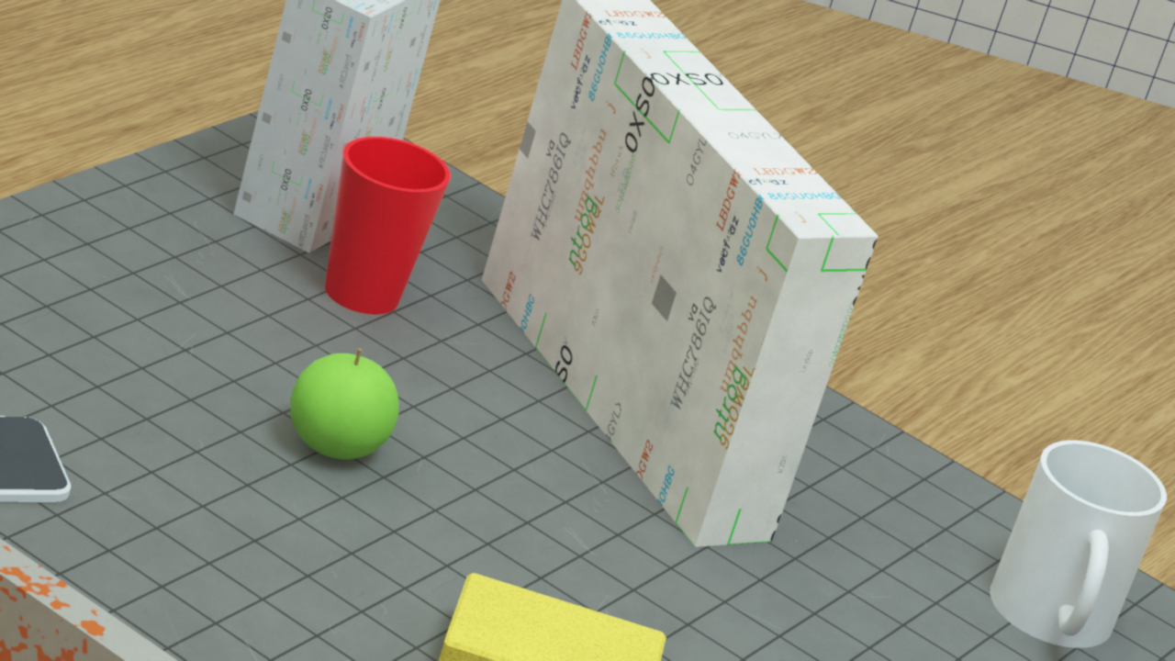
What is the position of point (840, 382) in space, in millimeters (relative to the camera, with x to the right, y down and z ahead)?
(265, 54, 3687)

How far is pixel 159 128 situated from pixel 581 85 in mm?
1697

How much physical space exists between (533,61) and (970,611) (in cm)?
218.1

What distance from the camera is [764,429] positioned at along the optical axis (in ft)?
6.610

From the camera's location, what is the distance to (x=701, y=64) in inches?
82.94

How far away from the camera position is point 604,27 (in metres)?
2.116

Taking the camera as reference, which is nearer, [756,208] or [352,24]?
[756,208]

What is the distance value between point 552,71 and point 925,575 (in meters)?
0.387

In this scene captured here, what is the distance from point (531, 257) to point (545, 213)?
0.109 ft

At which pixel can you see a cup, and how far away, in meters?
(381,220), 2.136 meters

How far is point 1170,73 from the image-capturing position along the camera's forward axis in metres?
4.542

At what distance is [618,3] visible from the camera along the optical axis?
2.152m

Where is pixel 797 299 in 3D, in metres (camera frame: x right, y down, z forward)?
(0.117, -0.017, 1.969)

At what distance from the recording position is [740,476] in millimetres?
2028

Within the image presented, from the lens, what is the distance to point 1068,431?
12.226 feet

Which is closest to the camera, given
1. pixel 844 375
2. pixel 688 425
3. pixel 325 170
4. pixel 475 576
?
pixel 475 576

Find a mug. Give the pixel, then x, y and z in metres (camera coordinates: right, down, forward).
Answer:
(1077, 543), at (0.282, 0.123, 2.025)

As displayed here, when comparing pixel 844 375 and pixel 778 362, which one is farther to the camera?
pixel 844 375

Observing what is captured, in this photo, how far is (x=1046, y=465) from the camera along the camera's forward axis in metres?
2.039
